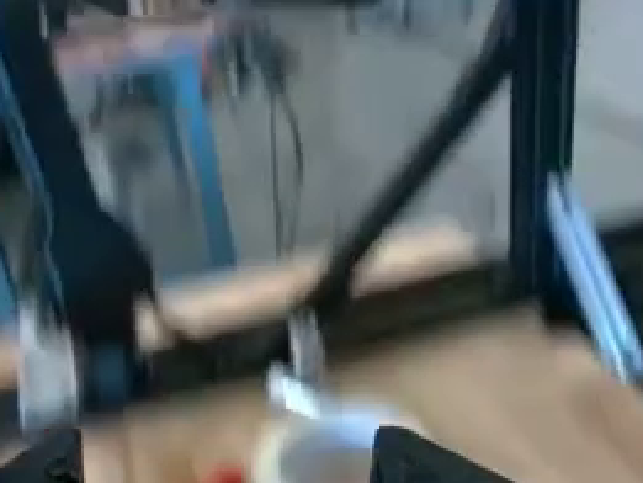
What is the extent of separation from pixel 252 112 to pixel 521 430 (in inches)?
145.93

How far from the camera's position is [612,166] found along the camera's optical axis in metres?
3.033

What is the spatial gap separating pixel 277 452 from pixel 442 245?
335 mm

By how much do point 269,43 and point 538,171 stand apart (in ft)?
14.211

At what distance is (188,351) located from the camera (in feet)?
2.208

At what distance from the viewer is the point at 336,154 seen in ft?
11.680

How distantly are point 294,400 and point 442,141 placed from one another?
0.222m

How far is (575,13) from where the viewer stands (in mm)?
618

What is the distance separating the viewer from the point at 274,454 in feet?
1.711

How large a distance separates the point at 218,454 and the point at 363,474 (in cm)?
11.4

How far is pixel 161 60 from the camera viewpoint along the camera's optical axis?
1.936 meters

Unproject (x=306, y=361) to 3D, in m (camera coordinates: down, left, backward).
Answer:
(0.092, 0.013, -0.619)

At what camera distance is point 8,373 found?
27.19 inches

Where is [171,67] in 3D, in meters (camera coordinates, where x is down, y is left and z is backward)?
(-0.420, 0.369, -1.956)

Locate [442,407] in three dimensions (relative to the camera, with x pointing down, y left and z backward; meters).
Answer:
(0.124, -0.087, -0.609)

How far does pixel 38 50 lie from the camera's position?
1.729 ft

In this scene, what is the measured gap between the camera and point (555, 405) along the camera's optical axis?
601mm

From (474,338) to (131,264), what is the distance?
11.37 inches
